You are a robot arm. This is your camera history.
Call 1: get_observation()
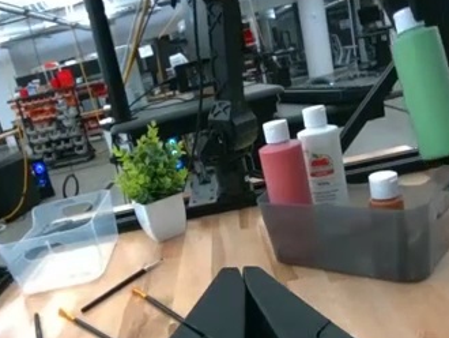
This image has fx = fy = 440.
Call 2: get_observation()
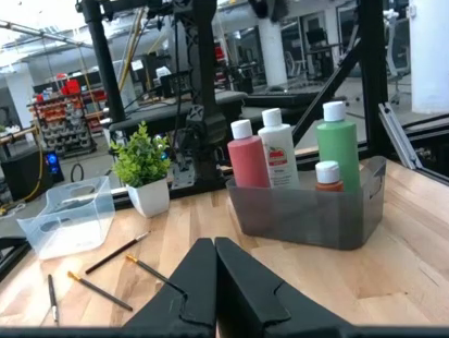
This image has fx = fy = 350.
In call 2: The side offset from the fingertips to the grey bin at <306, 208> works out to 14.9 cm right.
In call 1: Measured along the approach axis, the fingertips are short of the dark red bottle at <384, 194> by 32.5 cm.
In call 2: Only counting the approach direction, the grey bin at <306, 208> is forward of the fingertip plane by 31.7 cm.
